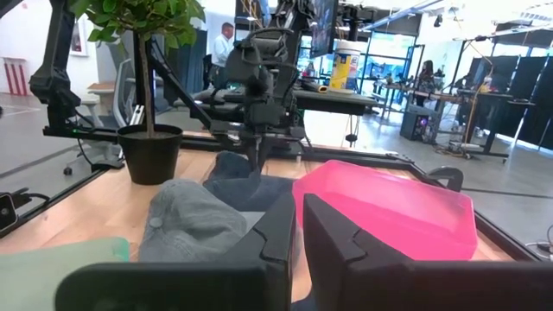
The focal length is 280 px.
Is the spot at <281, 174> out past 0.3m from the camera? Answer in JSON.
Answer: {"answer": true}
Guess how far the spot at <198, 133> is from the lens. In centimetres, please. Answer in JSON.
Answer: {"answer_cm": 85.4}
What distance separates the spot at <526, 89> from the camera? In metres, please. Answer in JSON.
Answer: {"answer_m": 3.918}
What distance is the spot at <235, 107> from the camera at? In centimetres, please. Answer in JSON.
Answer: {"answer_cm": 107.4}
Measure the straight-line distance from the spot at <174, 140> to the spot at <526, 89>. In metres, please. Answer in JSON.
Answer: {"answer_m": 5.145}
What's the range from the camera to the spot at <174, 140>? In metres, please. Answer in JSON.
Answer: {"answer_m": 0.529}
